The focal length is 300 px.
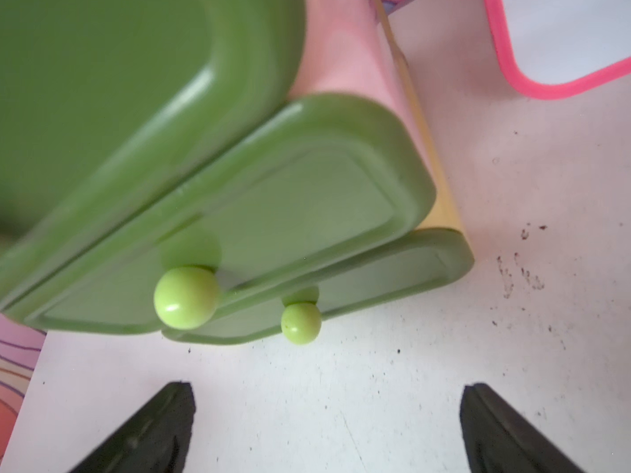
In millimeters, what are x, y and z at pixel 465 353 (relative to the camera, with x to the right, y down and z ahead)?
(82, 60, 160)

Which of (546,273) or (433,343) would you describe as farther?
(433,343)

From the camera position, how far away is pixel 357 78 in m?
0.067

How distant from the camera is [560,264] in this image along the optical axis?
0.480 feet

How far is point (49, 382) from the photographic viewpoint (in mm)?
473

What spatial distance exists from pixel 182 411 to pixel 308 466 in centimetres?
14.1

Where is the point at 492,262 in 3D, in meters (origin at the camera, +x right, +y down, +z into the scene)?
(0.101, 0.014, 0.165)

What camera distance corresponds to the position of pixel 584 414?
4.96 inches

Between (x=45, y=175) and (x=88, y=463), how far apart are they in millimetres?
60

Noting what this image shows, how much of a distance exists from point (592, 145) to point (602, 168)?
0.014 m

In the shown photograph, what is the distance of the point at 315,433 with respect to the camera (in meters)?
0.198

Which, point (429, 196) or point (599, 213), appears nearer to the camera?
point (429, 196)

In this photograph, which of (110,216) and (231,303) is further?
(231,303)

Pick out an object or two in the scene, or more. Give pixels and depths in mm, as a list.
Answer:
- bottom drawer [386,282]: 163 mm

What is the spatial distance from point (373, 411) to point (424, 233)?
0.378 feet

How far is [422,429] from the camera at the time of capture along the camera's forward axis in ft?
0.532

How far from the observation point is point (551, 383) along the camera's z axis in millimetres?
135

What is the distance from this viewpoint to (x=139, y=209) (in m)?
0.081
